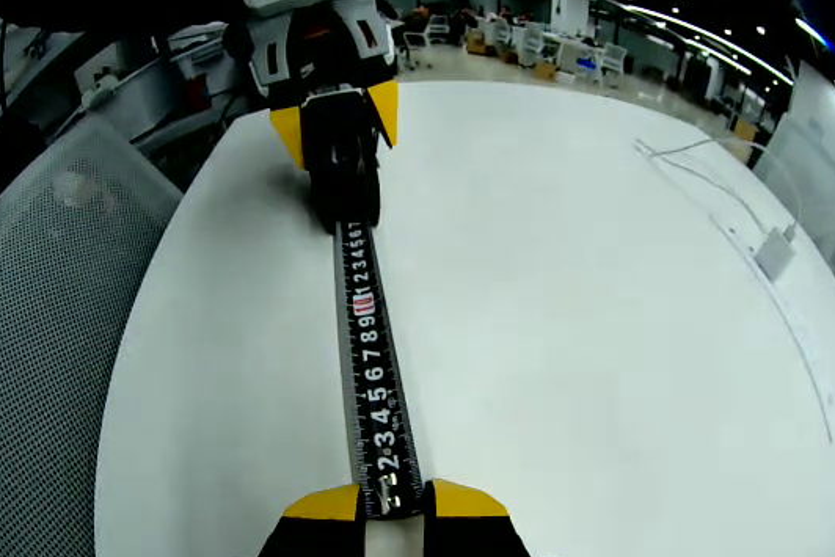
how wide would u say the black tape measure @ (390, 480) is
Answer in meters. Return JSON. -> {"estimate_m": 0.023}
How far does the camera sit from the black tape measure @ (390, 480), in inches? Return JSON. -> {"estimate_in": 4.4}
